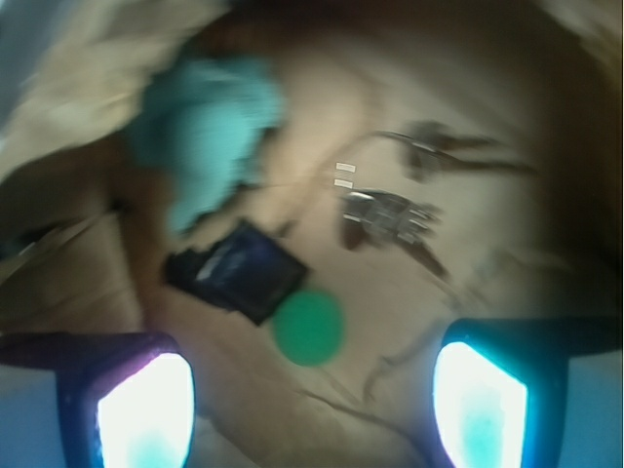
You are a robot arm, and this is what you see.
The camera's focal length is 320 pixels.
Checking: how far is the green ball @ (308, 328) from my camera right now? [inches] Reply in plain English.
From where the picture was taken, the green ball @ (308, 328) is about 6.8 inches away.

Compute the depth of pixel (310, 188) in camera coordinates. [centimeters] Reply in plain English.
From where the picture was taken, pixel (310, 188) is about 18.6 centimeters away.

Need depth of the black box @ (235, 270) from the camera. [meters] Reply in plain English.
The black box @ (235, 270) appears at a camera distance of 0.167 meters.

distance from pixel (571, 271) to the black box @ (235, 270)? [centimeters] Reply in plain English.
The actual distance between pixel (571, 271) and the black box @ (235, 270) is close to 17.9 centimeters.

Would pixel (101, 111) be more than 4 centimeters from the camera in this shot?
Yes

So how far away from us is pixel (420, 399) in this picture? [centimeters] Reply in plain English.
Pixel (420, 399) appears at a camera distance of 18.6 centimeters.

